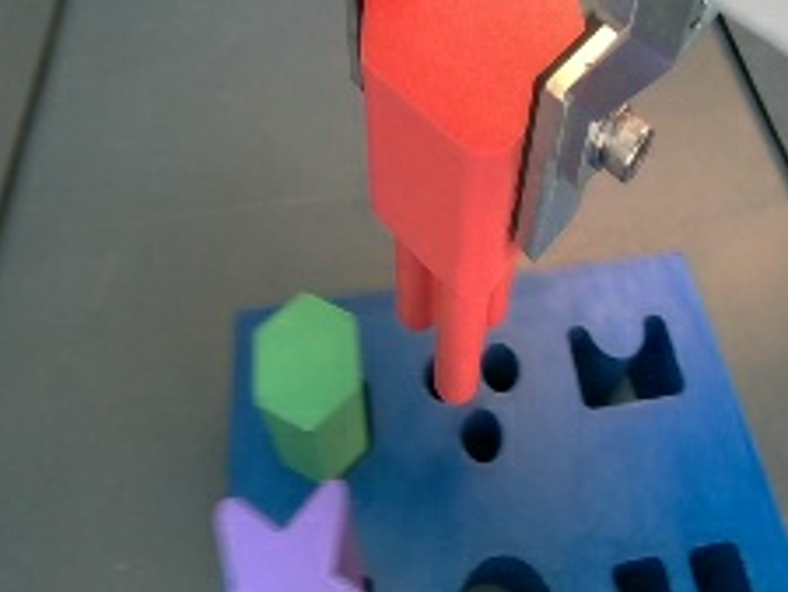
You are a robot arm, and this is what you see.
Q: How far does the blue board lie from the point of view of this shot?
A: ~23.3 centimetres
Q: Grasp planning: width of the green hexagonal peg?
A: ~3.6 centimetres
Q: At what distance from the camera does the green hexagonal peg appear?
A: ~19.6 centimetres
